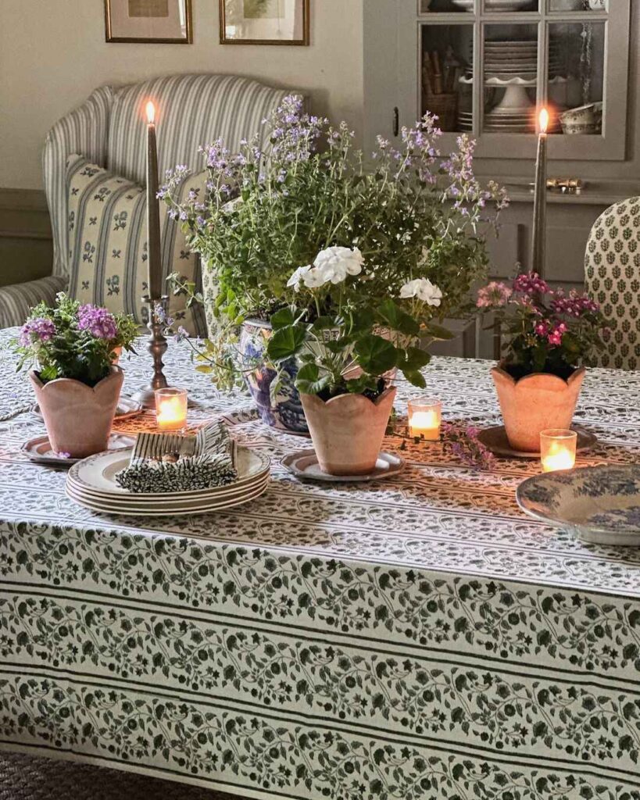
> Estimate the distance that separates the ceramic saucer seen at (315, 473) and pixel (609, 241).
Around 119.3 cm, point to point.
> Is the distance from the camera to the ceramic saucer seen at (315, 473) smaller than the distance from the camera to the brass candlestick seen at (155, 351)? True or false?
true
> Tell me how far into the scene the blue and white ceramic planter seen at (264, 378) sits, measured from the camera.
About 272.2 cm from the camera.
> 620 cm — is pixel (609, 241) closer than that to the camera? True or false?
true
